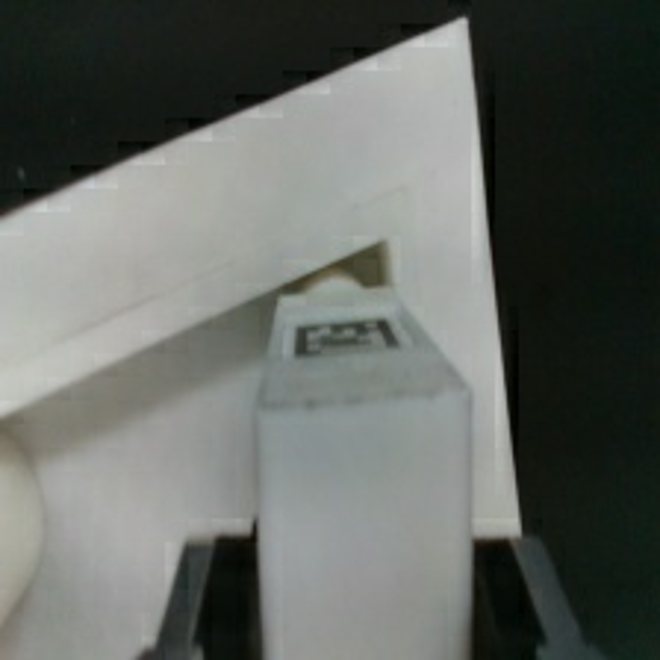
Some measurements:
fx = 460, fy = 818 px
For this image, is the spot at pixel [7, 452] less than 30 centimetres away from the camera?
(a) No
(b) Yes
(b) Yes
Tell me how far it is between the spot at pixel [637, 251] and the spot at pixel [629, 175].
1.5 centimetres
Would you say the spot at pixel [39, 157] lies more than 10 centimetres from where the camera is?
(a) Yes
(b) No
(a) Yes
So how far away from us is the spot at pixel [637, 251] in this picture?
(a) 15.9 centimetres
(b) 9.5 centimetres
(a) 15.9 centimetres
